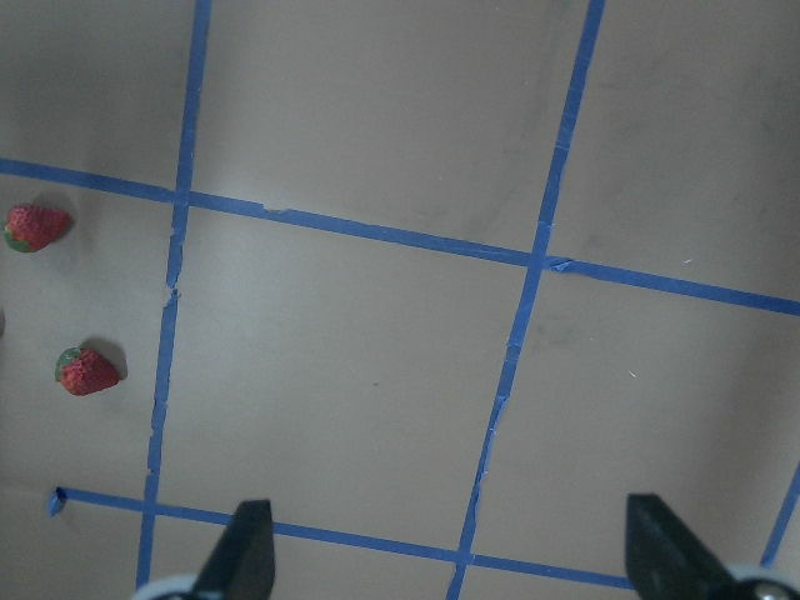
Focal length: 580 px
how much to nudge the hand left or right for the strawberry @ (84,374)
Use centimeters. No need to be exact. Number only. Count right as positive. -23
